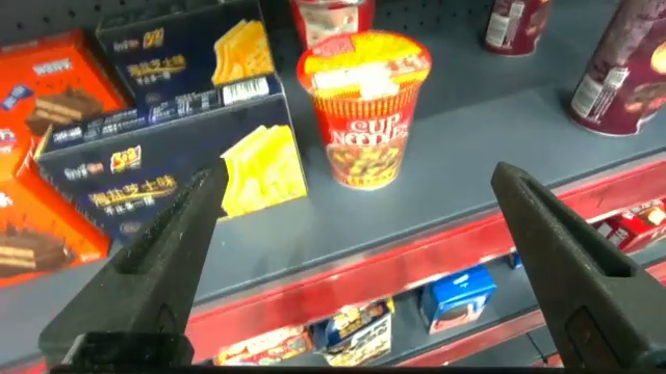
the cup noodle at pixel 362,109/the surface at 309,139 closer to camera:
the cup noodle at pixel 362,109
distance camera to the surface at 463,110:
36.4 cm
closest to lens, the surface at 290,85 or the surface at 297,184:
the surface at 297,184
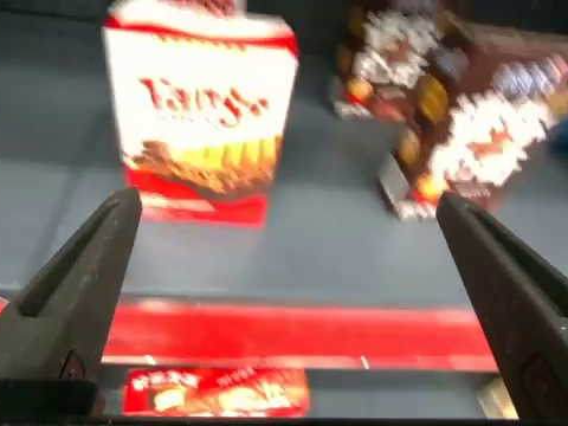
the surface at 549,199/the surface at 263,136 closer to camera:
the surface at 263,136
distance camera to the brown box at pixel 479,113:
27.6 cm
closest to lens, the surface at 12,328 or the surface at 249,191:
the surface at 12,328
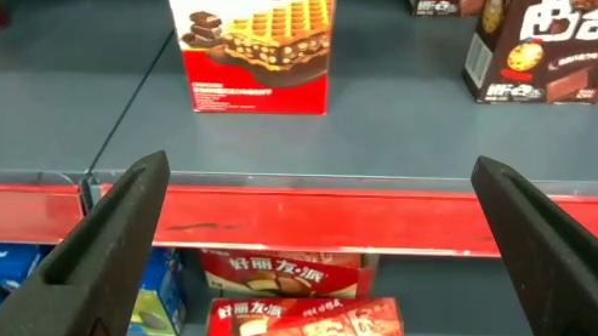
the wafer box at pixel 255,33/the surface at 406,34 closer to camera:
the wafer box at pixel 255,33
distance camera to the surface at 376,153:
26.7 cm
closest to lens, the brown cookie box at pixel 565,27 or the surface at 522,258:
the surface at 522,258
